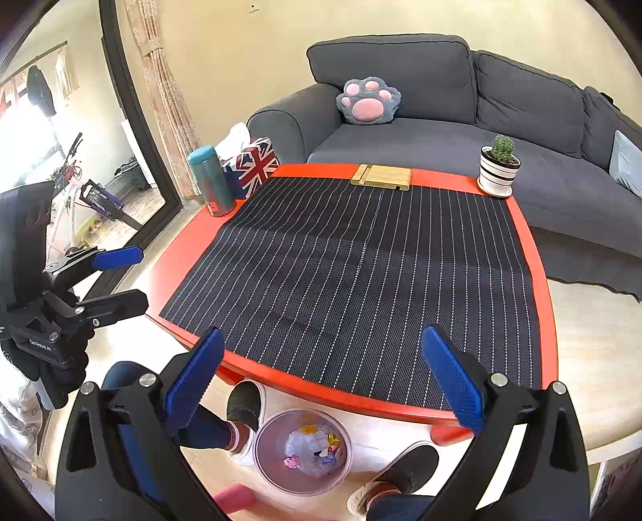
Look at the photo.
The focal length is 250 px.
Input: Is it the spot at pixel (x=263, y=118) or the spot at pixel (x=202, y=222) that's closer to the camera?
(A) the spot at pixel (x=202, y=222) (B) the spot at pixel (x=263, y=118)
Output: (A)
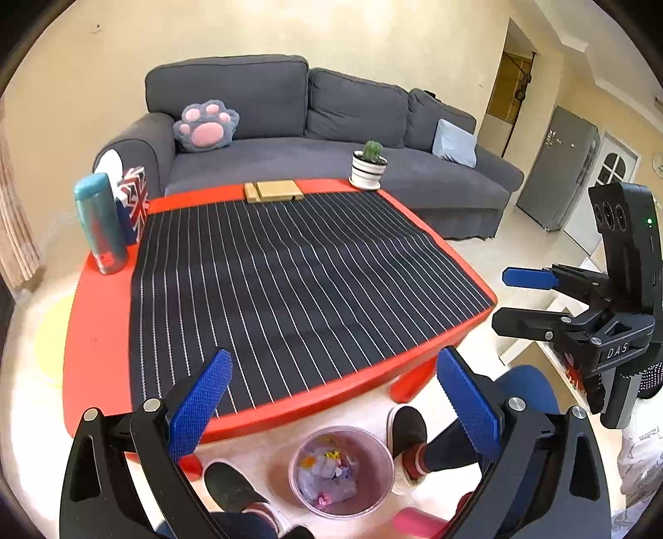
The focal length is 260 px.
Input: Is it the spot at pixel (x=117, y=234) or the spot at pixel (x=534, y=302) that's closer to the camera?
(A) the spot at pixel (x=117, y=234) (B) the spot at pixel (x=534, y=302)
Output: (A)
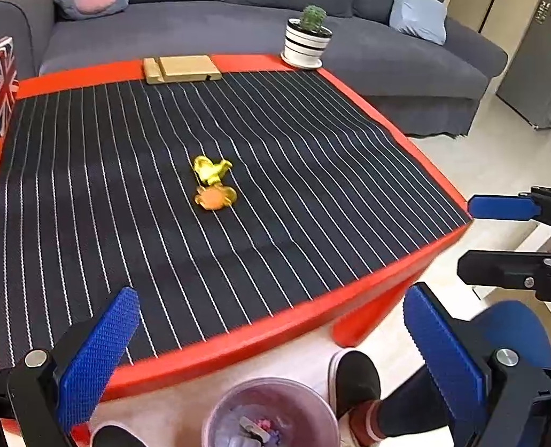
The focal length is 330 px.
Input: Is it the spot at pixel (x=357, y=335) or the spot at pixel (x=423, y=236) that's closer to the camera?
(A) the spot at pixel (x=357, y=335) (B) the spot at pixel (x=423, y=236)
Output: (B)
